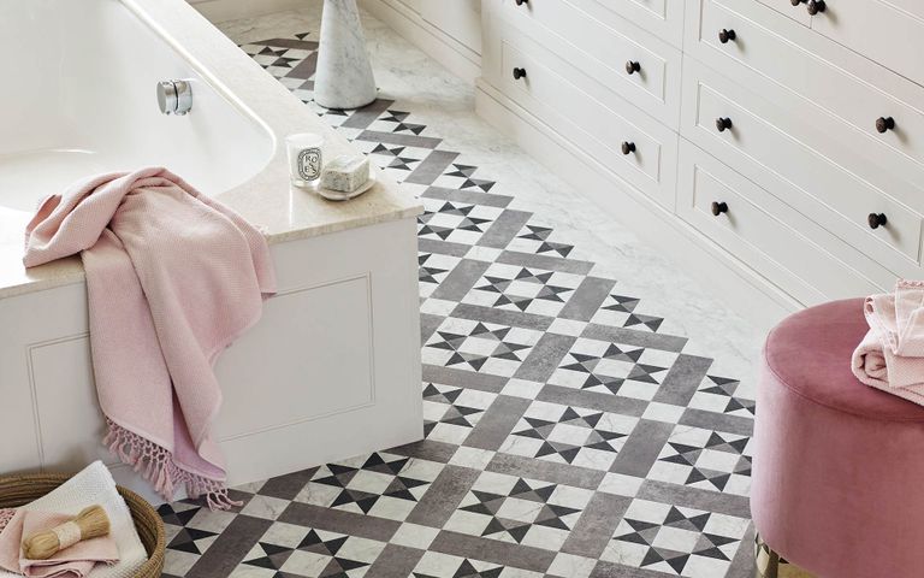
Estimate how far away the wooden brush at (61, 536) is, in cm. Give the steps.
Opposite edges: (22, 550), (108, 517)
Physical size parallel to the image plane ≈ 17.0 cm
Apparent size = √((108 − 22)² + (550 − 517)²) = 92 px
Focal length ≈ 1470 px
Distance from the camera = focal length × physical size / apparent size = 1470 × 17.0 / 92 = 271.6 cm
